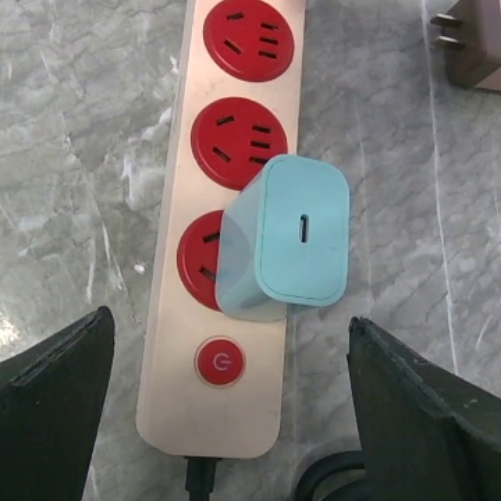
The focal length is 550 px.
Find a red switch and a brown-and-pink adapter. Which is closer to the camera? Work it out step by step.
Red switch: pixel (219, 363), depth ≈ 18.2 cm
Brown-and-pink adapter: pixel (500, 39), depth ≈ 25.6 cm
Compare the depths: 18.2 < 25.6
Closer to the camera: red switch
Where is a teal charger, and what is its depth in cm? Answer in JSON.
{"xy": [288, 235], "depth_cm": 14.9}
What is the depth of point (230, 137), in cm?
19.9
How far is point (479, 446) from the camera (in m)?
0.066
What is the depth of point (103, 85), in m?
0.222
